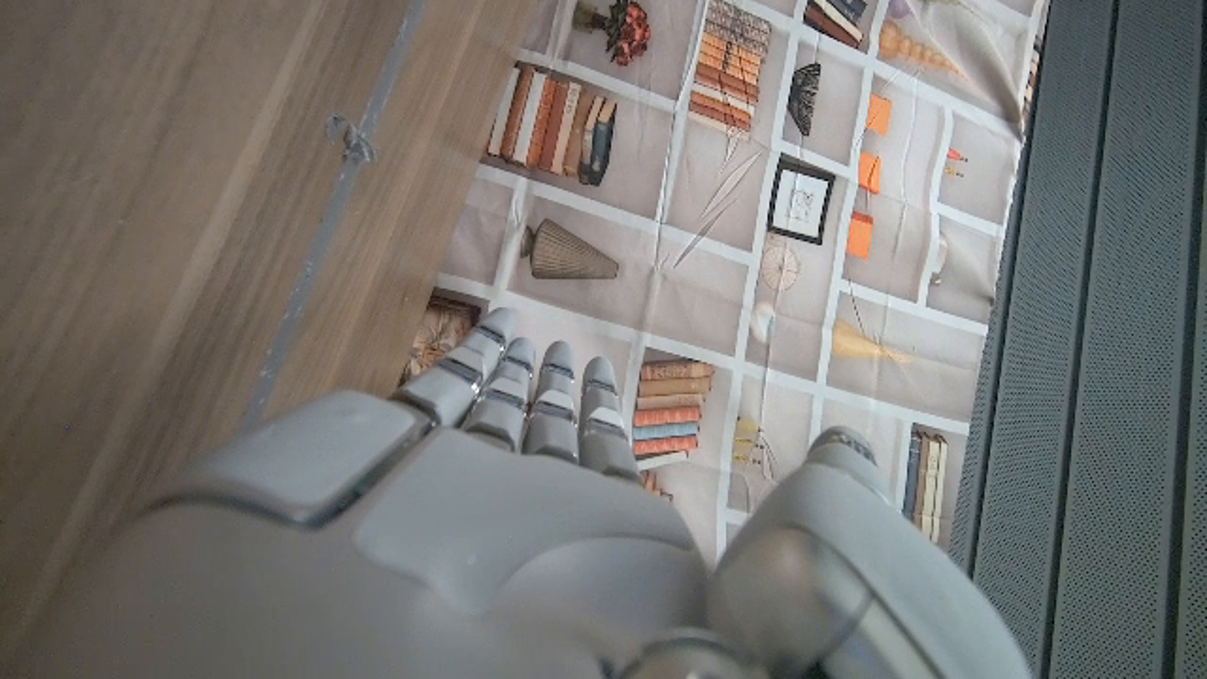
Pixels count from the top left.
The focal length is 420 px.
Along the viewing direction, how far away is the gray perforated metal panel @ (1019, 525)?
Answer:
Close to 116.5 cm.
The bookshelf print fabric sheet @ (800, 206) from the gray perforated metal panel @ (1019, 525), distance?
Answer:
The distance is about 118.0 cm.
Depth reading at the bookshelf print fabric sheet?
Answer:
65.4 cm, roughly.
